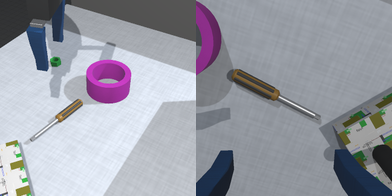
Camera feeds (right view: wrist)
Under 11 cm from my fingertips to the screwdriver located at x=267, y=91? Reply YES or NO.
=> NO.
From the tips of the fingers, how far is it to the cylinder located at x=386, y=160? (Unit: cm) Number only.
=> 19.4
